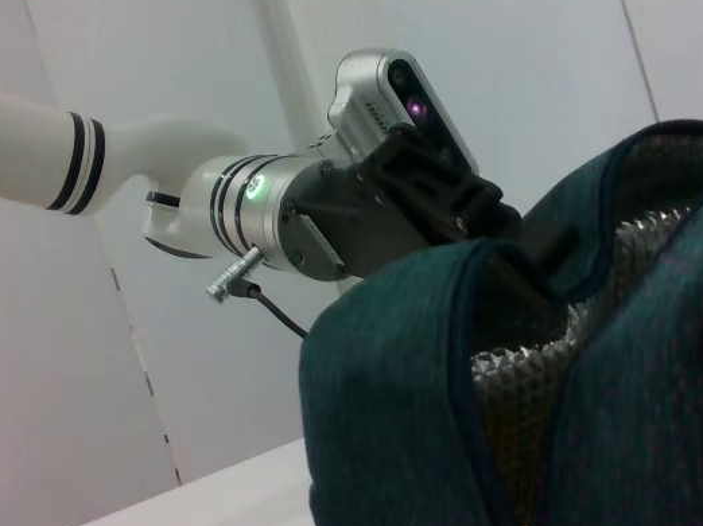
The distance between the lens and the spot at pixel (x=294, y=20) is 4.3 ft.
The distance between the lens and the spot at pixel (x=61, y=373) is 4.6 ft.
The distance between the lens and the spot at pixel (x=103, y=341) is 4.6 ft.
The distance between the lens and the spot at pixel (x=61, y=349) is 4.6 ft.
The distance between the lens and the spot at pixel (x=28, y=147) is 1.5 ft.
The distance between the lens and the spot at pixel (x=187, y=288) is 4.7 ft.
